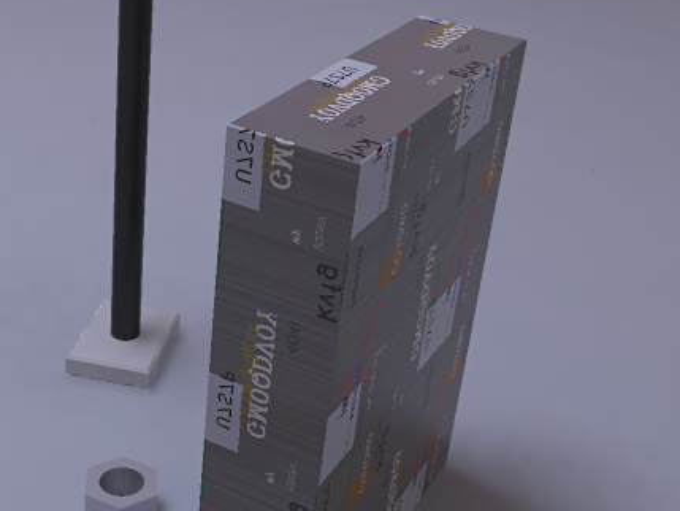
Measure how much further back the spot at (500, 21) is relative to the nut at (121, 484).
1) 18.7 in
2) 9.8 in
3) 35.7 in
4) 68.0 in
3
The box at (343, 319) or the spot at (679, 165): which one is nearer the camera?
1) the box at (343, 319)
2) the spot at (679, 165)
1
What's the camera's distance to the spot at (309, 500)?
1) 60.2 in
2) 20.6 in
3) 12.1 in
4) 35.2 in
2
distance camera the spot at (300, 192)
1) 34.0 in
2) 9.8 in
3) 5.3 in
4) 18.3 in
4
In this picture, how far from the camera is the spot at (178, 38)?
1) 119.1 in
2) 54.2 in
2
